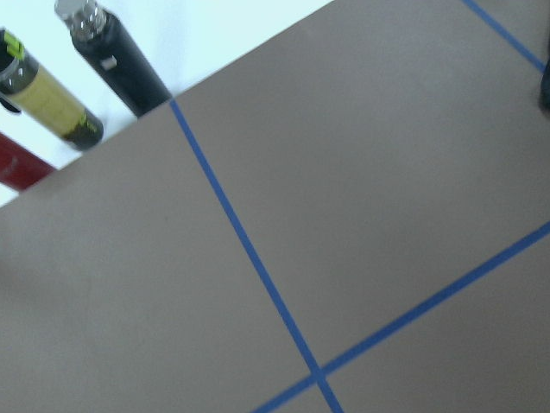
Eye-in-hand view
Need depth of the spot at pixel 392,248 from the camera. Round it.

Approximately 0.46 m.

How far off is the spot at pixel 219,312 from whoever took this picture? Round it.

Approximately 0.47 m.

What's the z-distance of the spot at pixel 536,54 from the camera? Round it.

Approximately 0.51 m.

Camera-to-spot at pixel 29,218 range? Round it.

Approximately 0.57 m.

Please report the distance between the lens and the spot at pixel 337,384. Round it.

Approximately 0.41 m.

Give the depth of the spot at pixel 116,288 relative to the camera. Round it.

Approximately 0.51 m.

